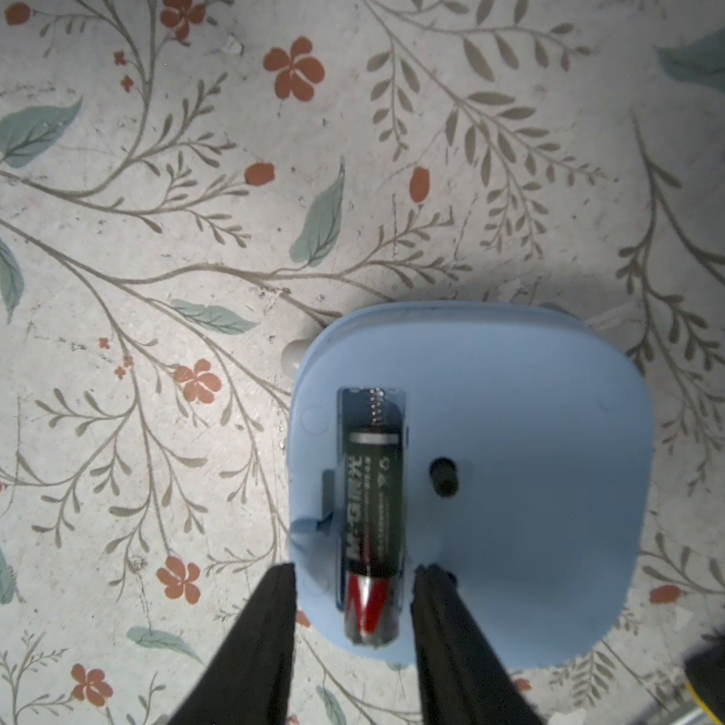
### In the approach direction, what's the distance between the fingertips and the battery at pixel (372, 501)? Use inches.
0.4 inches

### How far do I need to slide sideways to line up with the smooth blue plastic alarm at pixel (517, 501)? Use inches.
Right: 1.5 inches

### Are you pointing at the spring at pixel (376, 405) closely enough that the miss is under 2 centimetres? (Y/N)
N

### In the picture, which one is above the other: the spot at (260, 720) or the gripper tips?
The gripper tips

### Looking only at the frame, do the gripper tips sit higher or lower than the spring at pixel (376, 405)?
Lower

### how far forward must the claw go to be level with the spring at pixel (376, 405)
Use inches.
0.8 inches

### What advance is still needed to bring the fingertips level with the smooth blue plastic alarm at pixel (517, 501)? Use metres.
0.012 metres

